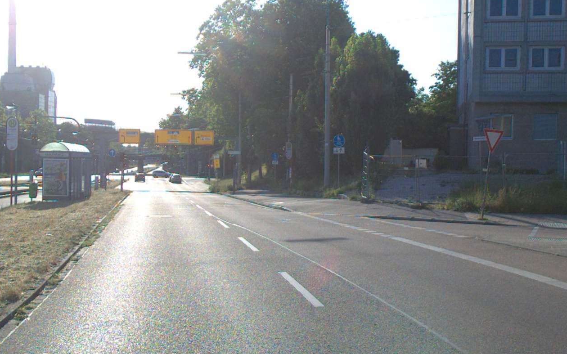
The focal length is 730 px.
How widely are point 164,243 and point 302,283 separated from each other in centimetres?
633

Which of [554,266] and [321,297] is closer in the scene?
[321,297]

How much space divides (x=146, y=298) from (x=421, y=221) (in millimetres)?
15455

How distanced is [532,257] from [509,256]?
0.38 m

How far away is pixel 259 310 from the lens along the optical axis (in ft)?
26.5

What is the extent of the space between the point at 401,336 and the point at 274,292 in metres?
2.80

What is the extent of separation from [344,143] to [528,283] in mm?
28016

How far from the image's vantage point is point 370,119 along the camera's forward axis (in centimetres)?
4392

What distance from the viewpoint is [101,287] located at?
9.71 meters

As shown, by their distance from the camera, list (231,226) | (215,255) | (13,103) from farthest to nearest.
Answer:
(13,103) → (231,226) → (215,255)

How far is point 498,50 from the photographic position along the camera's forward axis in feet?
135

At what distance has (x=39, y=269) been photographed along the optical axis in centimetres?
1061

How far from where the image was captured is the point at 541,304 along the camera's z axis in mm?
8377

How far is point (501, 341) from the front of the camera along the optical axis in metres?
6.64

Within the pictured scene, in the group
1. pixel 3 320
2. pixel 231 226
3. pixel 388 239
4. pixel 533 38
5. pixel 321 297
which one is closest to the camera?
pixel 3 320

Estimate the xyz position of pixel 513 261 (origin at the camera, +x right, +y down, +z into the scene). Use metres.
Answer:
(3.79, 1.32, 12.14)

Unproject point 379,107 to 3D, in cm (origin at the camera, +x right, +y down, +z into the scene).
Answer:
(579, -400, 4422)

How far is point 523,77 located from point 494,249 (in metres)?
29.3

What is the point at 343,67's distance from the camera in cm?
4757

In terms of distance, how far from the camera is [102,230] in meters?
18.5

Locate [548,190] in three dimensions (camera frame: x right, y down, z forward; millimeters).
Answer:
(10021, 506, 27877)

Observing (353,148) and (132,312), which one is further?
(353,148)
